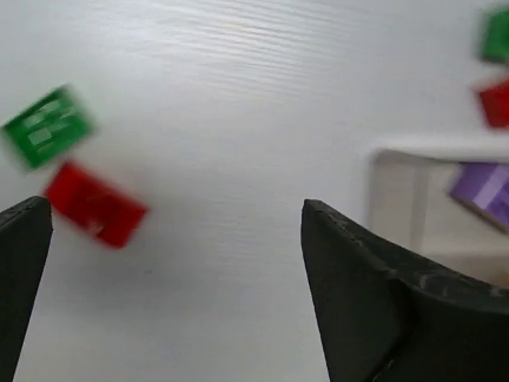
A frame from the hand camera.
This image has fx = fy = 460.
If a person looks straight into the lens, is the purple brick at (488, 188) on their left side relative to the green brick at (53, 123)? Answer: Yes.
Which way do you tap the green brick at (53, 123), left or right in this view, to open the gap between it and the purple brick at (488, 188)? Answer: Left.
